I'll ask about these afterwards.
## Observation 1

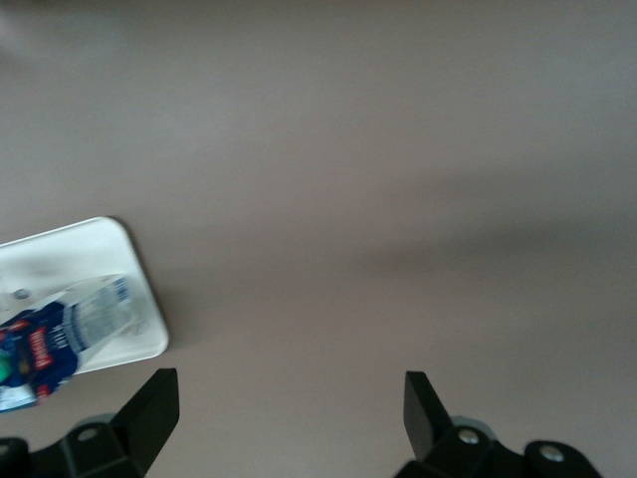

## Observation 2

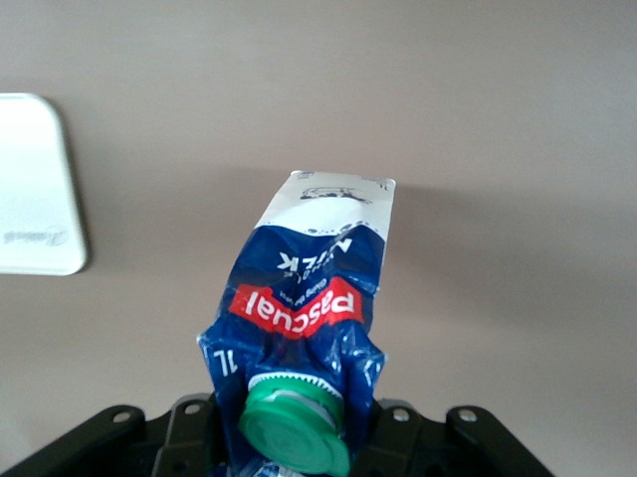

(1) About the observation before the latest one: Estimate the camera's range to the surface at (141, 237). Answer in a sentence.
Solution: The camera sees the surface at (141, 237) at a depth of 0.533 m.
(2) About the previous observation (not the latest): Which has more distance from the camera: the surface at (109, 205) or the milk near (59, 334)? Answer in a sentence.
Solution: Between the milk near (59, 334) and the surface at (109, 205), the more distant from the lens is the surface at (109, 205).
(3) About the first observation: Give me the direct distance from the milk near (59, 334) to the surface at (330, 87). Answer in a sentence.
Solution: The direct distance between the milk near (59, 334) and the surface at (330, 87) works out to 0.415 m.
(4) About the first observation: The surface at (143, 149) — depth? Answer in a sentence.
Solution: The range from the camera to the surface at (143, 149) is 0.500 m.
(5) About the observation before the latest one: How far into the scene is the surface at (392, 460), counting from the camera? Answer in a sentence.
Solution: The camera is separated from the surface at (392, 460) by 0.592 m.
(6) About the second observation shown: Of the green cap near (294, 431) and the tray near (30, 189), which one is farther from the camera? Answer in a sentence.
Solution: In terms of distance to the camera, between the tray near (30, 189) and the green cap near (294, 431) the larger belongs to the tray.
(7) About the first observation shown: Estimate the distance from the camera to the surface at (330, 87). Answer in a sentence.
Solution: The surface at (330, 87) lies at roughly 0.460 m from the camera.
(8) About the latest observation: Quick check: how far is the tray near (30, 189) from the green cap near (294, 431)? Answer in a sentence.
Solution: The distance from the tray near (30, 189) to the green cap near (294, 431) is 0.518 m.
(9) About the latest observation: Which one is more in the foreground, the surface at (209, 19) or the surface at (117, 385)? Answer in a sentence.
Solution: Looking at the surface at (209, 19) and the surface at (117, 385), what sits nearer the lens is the surface at (209, 19).
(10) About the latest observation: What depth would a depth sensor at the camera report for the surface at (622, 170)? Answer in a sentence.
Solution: The surface at (622, 170) has a depth from the camera of 0.376 m.
